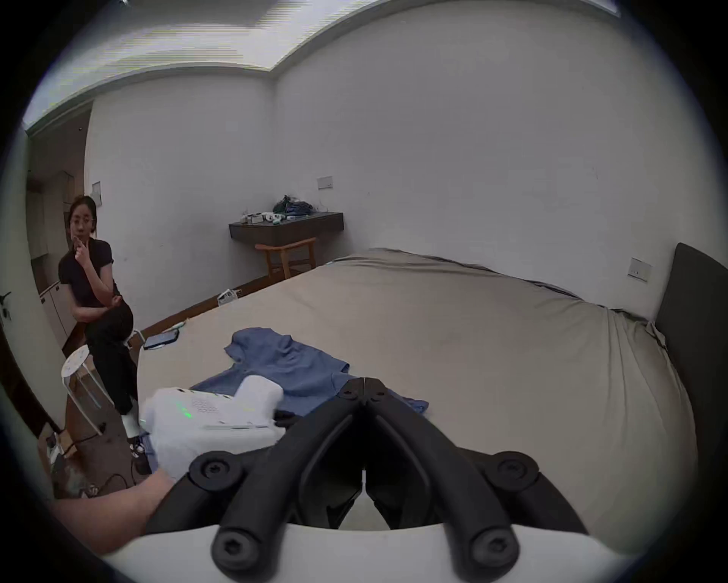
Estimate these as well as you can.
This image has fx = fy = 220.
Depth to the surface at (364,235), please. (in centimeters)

155.8

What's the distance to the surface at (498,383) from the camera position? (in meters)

0.424

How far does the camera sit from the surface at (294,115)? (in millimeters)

1490

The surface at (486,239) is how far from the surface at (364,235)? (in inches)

33.7

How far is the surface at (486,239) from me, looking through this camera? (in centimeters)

103.3

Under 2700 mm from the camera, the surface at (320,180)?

Yes

